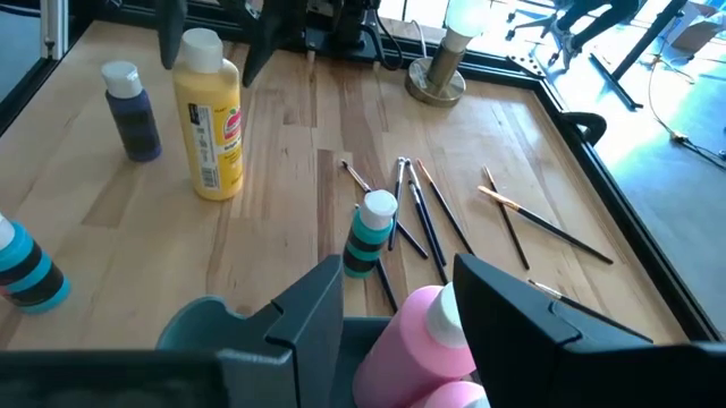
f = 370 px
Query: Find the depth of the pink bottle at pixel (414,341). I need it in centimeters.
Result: 18.4
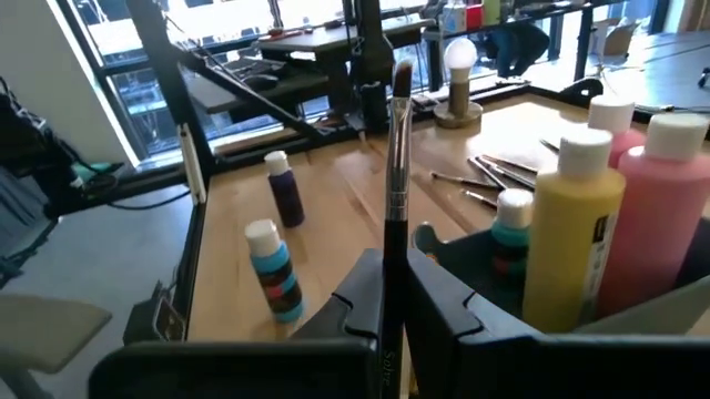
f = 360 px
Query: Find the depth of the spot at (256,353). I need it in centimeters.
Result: 3.4
